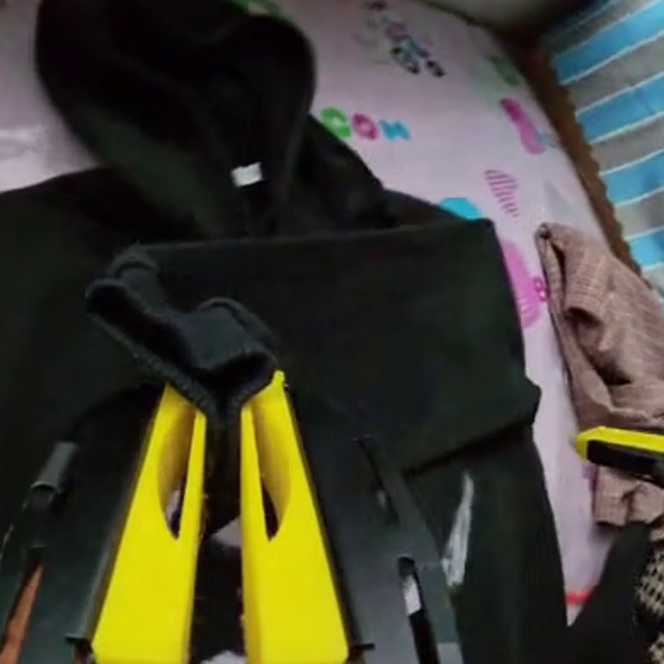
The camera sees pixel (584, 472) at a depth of 66 centimeters.
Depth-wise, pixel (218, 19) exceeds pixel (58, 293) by 12 centimeters.
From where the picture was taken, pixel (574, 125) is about 99 centimeters away.
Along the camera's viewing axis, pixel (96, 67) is 29 centimeters out.
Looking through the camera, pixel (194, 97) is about 33 centimeters away.
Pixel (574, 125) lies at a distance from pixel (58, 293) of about 112 centimeters.
